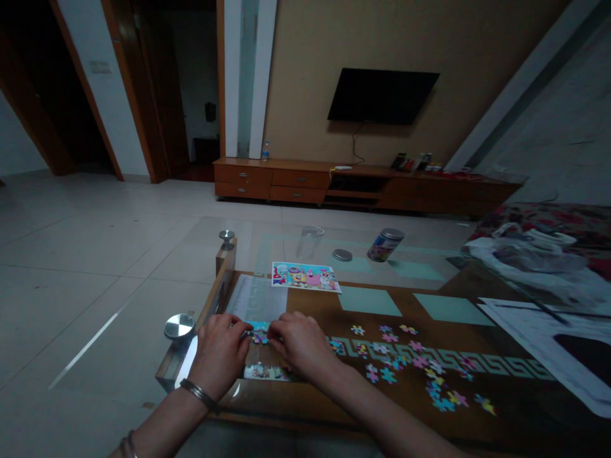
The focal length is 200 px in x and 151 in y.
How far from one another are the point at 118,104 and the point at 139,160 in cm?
59.6

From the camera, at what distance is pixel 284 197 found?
175.7 centimetres

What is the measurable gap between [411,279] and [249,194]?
1.37 m

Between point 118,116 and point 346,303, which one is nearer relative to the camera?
point 346,303

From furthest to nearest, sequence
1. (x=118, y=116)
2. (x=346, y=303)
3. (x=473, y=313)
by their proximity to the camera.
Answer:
(x=118, y=116) → (x=473, y=313) → (x=346, y=303)

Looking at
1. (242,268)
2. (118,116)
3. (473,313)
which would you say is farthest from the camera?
(118,116)

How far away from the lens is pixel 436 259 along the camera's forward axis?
59.40 inches

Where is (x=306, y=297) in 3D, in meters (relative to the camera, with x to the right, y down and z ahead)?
(-0.007, 0.445, 1.019)

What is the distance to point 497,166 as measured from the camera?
214.1 centimetres

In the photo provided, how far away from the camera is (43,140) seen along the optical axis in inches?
50.71

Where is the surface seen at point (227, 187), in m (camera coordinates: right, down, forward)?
(-0.662, -0.469, 1.578)

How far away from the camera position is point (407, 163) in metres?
2.12

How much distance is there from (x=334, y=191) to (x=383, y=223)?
1.771 ft

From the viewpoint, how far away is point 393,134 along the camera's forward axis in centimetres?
186.8

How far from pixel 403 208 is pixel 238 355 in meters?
2.02

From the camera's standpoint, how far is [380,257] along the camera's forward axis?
623 mm

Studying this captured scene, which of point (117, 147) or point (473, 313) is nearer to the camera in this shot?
point (473, 313)

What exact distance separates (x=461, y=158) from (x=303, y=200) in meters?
1.44

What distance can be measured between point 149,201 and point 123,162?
2.408 ft

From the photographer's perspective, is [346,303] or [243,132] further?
[243,132]

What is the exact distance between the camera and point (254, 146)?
65.82 inches

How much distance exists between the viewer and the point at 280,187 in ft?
5.50

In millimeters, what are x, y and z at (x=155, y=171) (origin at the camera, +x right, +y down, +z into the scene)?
(-1590, -825, 1797)
